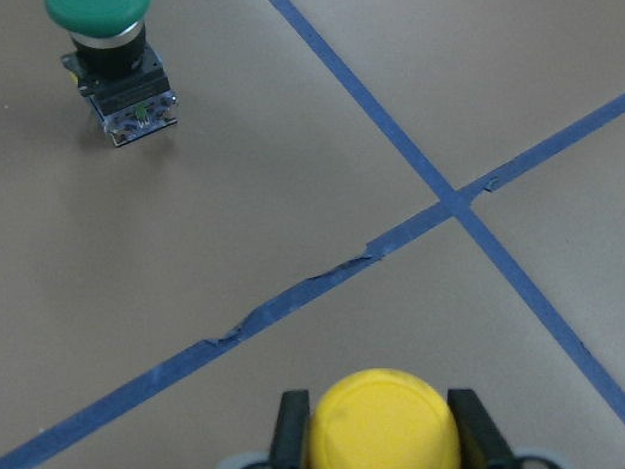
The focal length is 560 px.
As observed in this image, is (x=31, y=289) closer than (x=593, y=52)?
Yes

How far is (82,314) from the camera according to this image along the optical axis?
23.7 cm

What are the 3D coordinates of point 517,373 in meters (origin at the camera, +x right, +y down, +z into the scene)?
(0.089, 0.060, 0.240)

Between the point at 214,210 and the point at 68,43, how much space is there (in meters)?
0.126

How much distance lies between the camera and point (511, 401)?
0.769 ft

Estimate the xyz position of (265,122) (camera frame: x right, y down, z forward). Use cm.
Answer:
(-2.4, -5.7, 28.6)

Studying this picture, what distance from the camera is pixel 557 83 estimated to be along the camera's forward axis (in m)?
0.314

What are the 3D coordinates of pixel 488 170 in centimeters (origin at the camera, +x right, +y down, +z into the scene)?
(9.1, -3.3, 28.4)

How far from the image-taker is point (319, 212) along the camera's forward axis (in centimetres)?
26.6

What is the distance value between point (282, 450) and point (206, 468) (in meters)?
0.104

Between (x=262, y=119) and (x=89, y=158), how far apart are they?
8.5 centimetres

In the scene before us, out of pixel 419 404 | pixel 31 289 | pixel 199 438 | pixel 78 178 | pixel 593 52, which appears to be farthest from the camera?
pixel 593 52

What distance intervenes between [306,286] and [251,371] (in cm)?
4.4

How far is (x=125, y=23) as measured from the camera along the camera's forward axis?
0.212m

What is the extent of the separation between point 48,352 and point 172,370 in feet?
0.163

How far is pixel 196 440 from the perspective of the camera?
0.719 ft

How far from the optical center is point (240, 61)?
0.301m

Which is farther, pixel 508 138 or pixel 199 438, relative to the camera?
pixel 508 138

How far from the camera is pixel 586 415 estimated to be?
0.234m

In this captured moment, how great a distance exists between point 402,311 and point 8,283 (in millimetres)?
168

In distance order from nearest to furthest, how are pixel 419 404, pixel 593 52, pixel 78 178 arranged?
pixel 419 404, pixel 78 178, pixel 593 52

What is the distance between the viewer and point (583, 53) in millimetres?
326

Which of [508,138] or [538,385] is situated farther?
[508,138]
